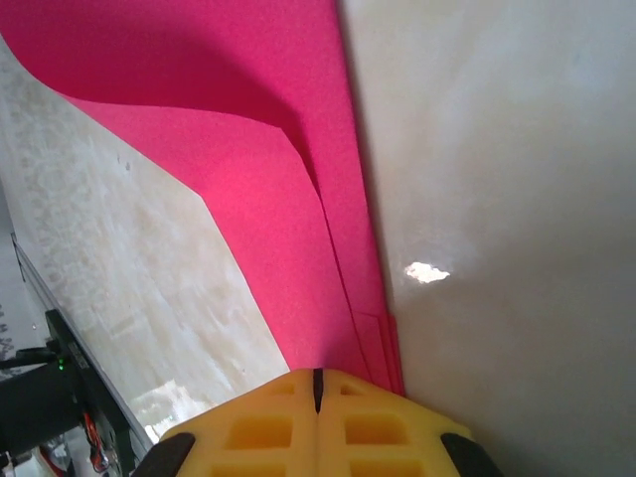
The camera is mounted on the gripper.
The depth of the point at <286, 263> is 9cm.
In terms of distance to the camera, between the point at <349, 98> and the point at <70, 362> the larger belongs to the point at <70, 362>.
The point at <382, 334> has a depth from the camera of 8cm.
The point at <305, 167> appears at a camera distance of 8cm.
The camera sees the point at <404, 327> at a depth of 7cm.
A string stretched from the point at <349, 98> to the point at <382, 334> would measure 4cm.
From the look of it, the point at <246, 14> is 8cm from the camera.
